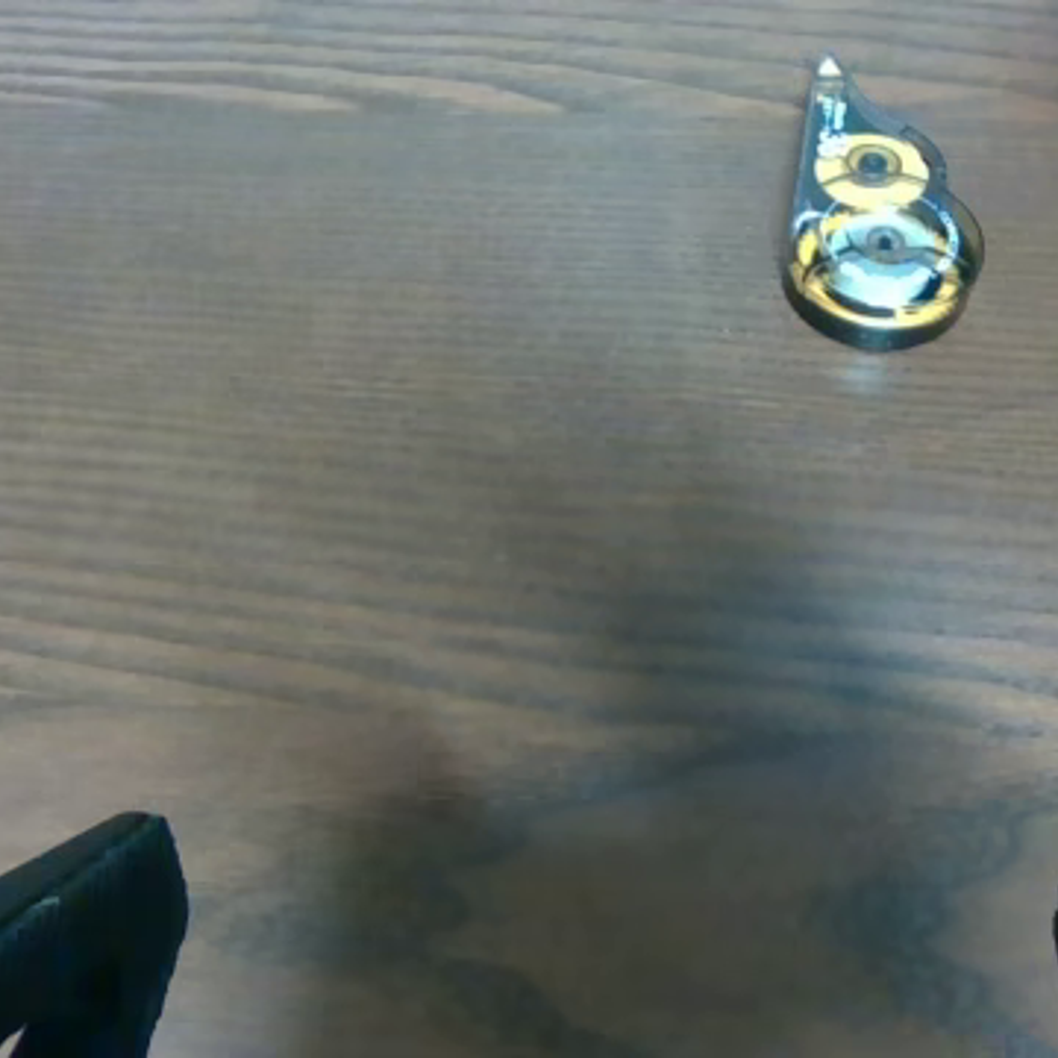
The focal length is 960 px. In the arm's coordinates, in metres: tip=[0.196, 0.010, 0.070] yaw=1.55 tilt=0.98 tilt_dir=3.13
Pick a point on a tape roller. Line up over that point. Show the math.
Tape roller: pixel (883, 260)
Spot straight below the gripper: (616, 958)
Error right in the picture ≈ 0.062 m
Error up in the picture ≈ 0.151 m
Picture right, in the arm's axes = (cos(yaw), sin(yaw)) = (cos(1.55), sin(1.55)) = (0.021, 1.000)
Picture up, in the arm's axes = (-sin(yaw), cos(yaw)) = (-1.000, 0.021)
Move = error right × picture right + error up × picture up = 0.062 × (0.021, 1.000) + 0.151 × (-1.000, 0.021) = (-0.150, 0.065) m
New position = tip + move = (0.196, 0.010) + (-0.150, 0.065) = (0.046, 0.075) m
Length of the move = √((-0.150)² + 0.065²) = 0.163 m
Lined up before the move (within 0.02 m)? 0.163 ≥ 0.02, so no
